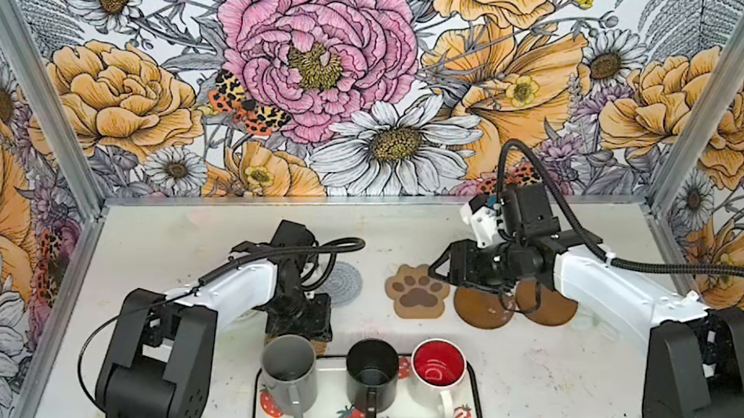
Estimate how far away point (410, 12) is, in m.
0.984
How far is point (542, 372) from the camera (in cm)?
99.3
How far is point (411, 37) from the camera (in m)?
1.016
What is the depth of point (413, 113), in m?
1.124
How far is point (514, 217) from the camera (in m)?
0.804
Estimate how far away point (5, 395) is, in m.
0.974
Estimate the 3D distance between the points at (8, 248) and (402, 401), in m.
0.694
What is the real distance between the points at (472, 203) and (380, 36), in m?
0.335
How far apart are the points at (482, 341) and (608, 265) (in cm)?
40.2
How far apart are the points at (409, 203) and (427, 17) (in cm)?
42.7
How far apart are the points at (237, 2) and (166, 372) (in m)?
0.655
